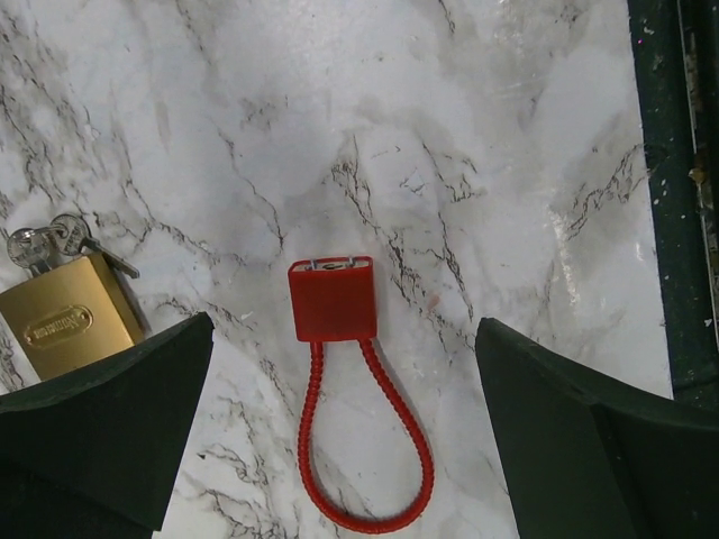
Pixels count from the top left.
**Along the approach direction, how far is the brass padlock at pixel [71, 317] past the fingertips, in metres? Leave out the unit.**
0.028

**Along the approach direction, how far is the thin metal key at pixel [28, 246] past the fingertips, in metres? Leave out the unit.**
0.059

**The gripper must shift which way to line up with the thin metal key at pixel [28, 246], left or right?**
left

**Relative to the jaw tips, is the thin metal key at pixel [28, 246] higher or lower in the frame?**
higher

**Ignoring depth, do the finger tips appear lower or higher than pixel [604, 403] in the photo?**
higher

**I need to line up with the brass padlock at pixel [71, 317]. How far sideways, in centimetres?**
left 12.3

